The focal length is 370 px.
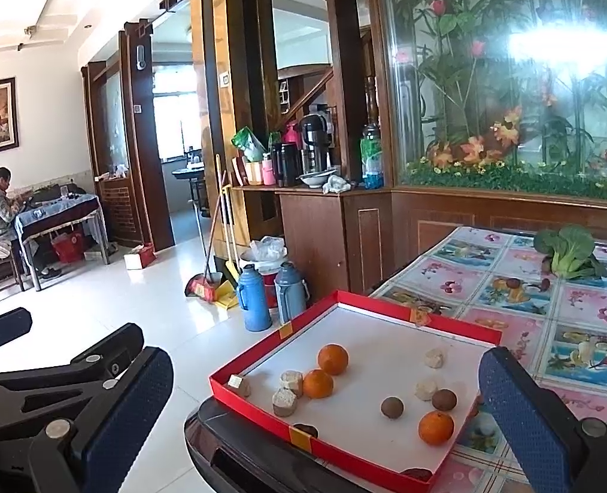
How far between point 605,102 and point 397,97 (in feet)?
3.257

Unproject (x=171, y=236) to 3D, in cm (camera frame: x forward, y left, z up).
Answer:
(382.8, 143.3, 10.4)

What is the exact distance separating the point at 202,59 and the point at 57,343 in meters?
2.134

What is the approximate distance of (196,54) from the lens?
2.283 m

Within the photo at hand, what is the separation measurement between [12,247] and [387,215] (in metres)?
3.429

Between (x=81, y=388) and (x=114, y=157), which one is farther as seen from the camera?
(x=114, y=157)

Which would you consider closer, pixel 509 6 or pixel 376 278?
pixel 509 6

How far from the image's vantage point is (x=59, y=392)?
10.8 centimetres

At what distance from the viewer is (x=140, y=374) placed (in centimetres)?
9.5

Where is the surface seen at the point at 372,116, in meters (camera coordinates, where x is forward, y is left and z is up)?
(1.866, -0.361, 0.697)

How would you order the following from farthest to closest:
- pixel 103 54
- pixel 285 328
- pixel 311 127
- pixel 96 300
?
pixel 103 54, pixel 96 300, pixel 311 127, pixel 285 328

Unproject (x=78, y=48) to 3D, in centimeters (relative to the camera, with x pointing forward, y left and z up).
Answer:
(391.1, 319.9, 273.2)

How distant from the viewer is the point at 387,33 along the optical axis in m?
1.550

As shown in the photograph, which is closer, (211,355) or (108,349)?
(108,349)

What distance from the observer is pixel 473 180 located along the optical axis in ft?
4.989

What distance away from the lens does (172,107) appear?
5.117 m

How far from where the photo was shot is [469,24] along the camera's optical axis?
4.271 ft

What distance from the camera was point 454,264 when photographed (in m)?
0.710

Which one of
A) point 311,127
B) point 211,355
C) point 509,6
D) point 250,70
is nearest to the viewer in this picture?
point 509,6

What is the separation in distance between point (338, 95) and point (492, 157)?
833mm

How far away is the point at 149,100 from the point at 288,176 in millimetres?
2437

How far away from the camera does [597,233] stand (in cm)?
114.3

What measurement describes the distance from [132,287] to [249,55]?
2008 millimetres
